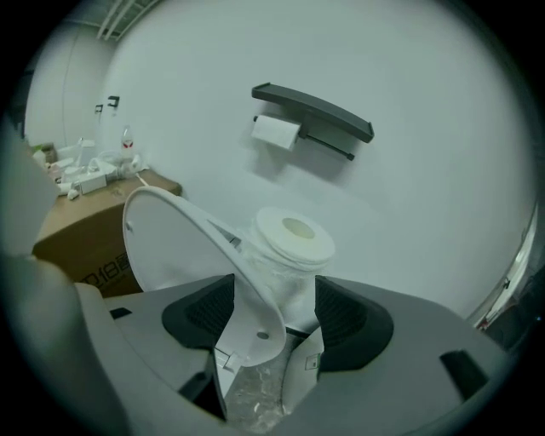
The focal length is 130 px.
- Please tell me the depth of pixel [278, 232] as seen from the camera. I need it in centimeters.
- Around 13.0 centimeters.
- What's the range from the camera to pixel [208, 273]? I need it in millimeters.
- 106 millimeters or so.
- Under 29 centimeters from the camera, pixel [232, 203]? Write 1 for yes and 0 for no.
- 0
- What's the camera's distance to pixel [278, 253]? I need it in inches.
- Approximately 4.4 inches.
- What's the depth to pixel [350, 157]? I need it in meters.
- I'd say 0.276 meters.
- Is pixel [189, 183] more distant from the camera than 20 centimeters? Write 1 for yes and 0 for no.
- 1
